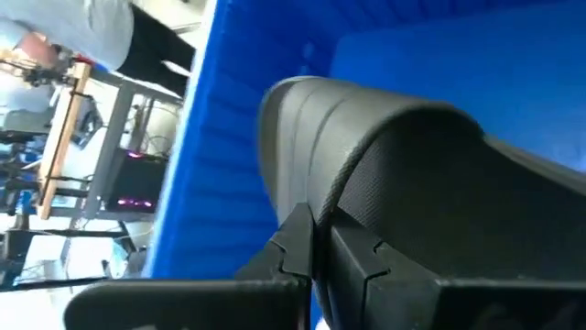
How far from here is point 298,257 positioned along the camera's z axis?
0.066 m

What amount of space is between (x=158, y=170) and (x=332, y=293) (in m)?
2.777

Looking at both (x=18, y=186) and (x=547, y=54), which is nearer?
(x=547, y=54)

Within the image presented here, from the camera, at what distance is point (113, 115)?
252.9cm

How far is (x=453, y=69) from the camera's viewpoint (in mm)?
331

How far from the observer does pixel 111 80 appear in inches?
100.01

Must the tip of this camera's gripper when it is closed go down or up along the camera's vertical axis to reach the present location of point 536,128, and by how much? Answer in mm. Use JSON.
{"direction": "up", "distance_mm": 55}

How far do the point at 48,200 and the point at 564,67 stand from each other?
312.8 cm

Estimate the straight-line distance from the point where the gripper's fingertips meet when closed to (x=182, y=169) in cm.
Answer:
22.0

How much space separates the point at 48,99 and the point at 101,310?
12.986 ft

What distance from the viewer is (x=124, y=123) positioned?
101.72 inches

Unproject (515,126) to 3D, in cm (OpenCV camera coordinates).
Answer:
(21.4, -4.1, 28.6)

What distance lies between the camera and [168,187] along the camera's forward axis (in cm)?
28.9

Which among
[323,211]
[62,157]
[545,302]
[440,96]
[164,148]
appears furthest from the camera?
[164,148]

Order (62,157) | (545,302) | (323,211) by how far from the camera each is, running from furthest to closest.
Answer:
(62,157), (323,211), (545,302)

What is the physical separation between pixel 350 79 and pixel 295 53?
0.086 metres

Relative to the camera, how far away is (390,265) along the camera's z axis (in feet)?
0.205

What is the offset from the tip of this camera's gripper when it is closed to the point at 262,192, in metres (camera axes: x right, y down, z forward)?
(-0.052, 0.013, 0.267)

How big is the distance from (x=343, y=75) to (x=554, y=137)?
0.250m

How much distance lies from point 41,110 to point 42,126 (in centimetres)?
21.0

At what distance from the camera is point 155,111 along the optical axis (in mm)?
3087

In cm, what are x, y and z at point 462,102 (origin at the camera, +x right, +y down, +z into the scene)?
(18.2, -7.1, 32.0)

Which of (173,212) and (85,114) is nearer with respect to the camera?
(173,212)

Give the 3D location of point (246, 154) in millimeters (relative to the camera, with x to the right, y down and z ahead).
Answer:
(-57, -16, 348)

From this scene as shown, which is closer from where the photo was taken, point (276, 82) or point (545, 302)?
point (545, 302)

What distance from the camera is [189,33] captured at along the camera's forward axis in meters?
3.039

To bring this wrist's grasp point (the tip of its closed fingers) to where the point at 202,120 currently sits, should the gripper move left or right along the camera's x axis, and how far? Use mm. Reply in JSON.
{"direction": "left", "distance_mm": 103}
